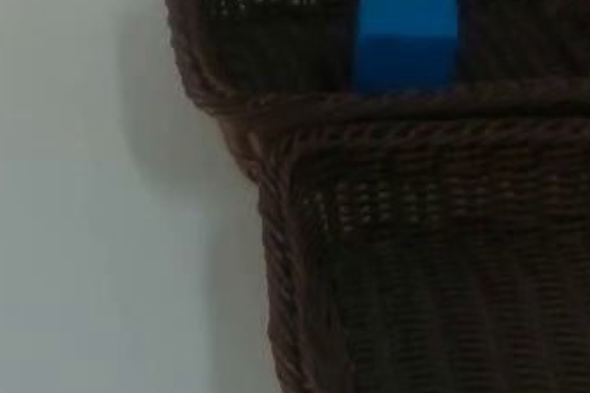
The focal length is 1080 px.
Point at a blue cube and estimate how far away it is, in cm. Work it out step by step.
Location: (406, 16)
Edges: (356, 35), (455, 39)
Size in the image = sqrt((455 - 356)**2 + (39 - 35)**2) = 99 px
Actual size ~ 5.0 cm
Distance from the camera = focal length * actual size / size in the image = 1080 * 5.0 / 99 = 54.5 cm
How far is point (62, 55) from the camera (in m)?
0.671
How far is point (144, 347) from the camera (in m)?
0.516
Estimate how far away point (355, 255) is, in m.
0.535
